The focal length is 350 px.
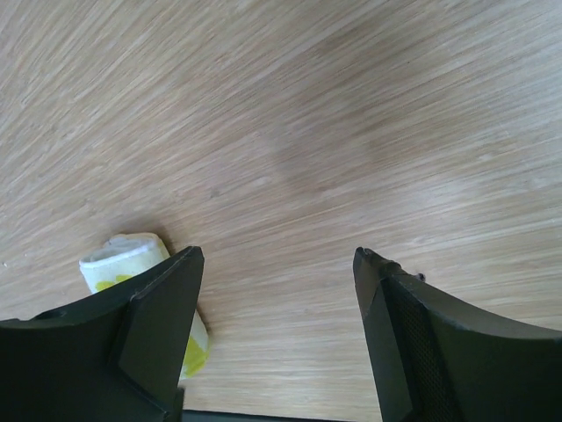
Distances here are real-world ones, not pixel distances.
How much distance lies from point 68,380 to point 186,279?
0.214 ft

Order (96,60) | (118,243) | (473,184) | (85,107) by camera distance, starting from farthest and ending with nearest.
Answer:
(118,243)
(85,107)
(96,60)
(473,184)

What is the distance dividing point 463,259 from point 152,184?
0.22 meters

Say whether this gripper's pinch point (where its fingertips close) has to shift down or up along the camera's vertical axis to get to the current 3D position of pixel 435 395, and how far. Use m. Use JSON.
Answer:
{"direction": "down", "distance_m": 0.022}

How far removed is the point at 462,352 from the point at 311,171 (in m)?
0.15

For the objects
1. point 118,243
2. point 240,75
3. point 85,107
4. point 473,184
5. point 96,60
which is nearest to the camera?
point 473,184

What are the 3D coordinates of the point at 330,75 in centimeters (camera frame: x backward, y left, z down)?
(-17.5, -2.5, -6.9)

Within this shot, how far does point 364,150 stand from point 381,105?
2.5cm

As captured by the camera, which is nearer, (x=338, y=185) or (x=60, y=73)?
(x=338, y=185)

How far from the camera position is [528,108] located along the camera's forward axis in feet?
0.49

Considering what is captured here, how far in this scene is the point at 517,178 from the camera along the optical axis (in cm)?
16.4

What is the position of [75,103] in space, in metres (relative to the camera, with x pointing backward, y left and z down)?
(-0.254, 0.154, -0.080)

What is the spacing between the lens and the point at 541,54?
0.14 metres

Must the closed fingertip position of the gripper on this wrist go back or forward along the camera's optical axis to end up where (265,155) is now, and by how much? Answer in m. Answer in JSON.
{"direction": "forward", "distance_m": 0.063}

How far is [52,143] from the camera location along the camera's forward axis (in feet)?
0.94

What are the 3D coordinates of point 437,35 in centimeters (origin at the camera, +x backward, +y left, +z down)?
(-14.9, -6.8, -7.7)

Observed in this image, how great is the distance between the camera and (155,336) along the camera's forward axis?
0.10m

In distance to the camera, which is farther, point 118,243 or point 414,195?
point 118,243

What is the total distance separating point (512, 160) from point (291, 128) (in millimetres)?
113

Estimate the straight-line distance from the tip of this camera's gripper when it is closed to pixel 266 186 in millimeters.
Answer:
82

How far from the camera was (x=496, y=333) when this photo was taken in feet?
0.20

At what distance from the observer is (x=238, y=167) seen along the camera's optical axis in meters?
0.23

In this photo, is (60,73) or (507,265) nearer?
(507,265)

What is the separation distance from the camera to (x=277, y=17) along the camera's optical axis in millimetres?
171

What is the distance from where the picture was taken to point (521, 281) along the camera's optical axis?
0.618 feet

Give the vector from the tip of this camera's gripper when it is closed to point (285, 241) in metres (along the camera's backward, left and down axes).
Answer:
(-0.090, -0.005, 0.003)

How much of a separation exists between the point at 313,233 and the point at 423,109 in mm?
101
